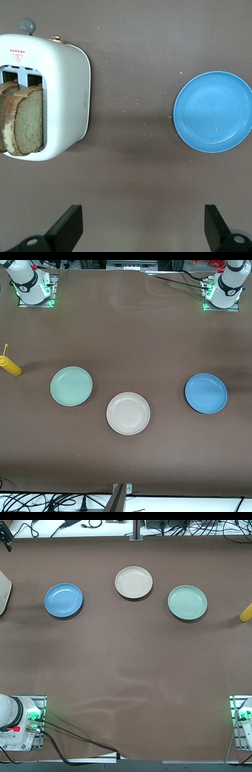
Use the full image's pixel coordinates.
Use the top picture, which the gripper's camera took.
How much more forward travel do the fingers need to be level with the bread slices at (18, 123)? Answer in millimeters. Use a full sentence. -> The bread slices at (18, 123) lies ahead of the gripper tips, along the gripper axis, by 141 millimeters.
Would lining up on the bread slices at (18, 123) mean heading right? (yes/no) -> no
